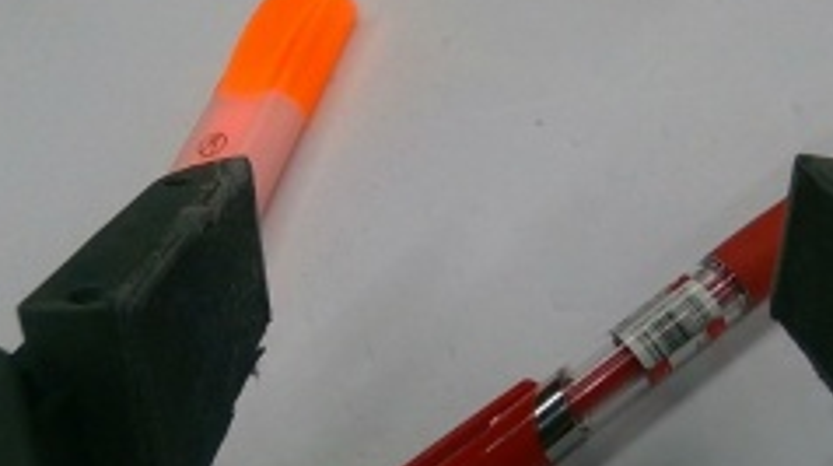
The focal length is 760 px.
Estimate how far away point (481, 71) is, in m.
0.184
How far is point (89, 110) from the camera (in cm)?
21.8
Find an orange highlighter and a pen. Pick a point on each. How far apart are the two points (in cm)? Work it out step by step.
Orange highlighter: pixel (288, 47), depth ≈ 18.8 cm
Pen: pixel (502, 450), depth ≈ 12.4 cm
Difference in the image plane ≈ 9.8 cm
Depth difference = 18.8 − 12.4 = 6.4 cm
Straight-line distance = √(difference in the image plane² + depth difference²) = √(9.8² + 6.4²) = 11.7 cm
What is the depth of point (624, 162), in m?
0.159
